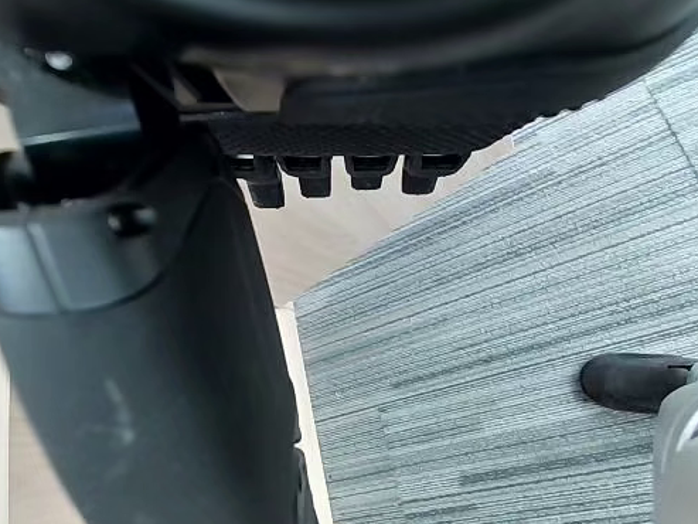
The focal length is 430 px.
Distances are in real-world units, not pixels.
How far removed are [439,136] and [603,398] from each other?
550 millimetres

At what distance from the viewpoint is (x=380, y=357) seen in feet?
2.175

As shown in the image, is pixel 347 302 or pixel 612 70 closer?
pixel 612 70

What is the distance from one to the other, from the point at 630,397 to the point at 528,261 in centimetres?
20.7

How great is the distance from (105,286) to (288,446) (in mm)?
47

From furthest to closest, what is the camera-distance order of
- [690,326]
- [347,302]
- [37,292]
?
[347,302], [690,326], [37,292]

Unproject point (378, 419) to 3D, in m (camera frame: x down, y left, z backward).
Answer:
(0.241, -0.046, -0.639)

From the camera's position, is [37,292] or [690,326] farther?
[690,326]

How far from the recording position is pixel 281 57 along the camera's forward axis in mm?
48

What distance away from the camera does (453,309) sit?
628 mm

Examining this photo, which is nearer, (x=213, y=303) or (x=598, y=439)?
(x=213, y=303)

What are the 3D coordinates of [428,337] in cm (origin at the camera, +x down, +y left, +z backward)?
(11.4, -12.0, -63.5)

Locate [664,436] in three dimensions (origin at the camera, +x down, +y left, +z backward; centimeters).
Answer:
(9.8, -17.7, -23.2)

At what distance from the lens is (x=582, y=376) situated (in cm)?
52.7

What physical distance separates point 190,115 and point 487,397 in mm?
593

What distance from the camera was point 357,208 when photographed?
0.577 metres

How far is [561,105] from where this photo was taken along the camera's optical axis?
0.060 m

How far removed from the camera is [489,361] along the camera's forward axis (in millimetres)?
586

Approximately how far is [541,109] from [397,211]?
1.869ft

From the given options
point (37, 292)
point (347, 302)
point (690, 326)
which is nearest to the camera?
point (37, 292)

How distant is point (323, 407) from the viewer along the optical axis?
68.8 centimetres

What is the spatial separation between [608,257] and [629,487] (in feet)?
0.913

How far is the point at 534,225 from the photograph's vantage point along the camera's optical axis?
23.78 inches
